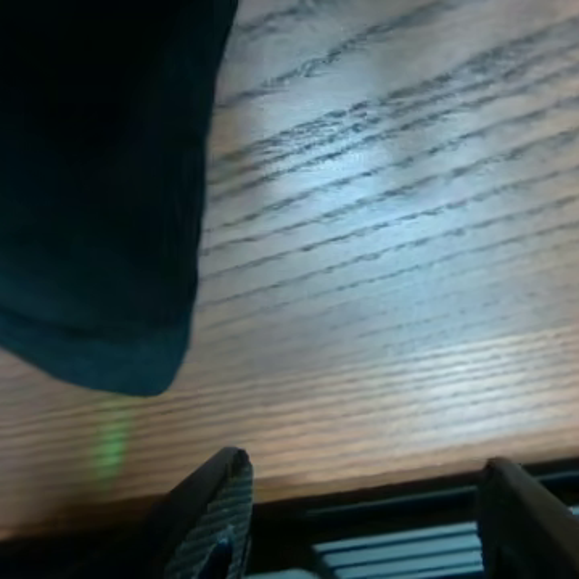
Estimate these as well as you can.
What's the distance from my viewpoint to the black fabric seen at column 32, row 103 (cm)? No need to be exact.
8 cm from the camera.
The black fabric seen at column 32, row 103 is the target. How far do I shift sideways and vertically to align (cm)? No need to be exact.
The move is 5 cm left and 6 cm up.
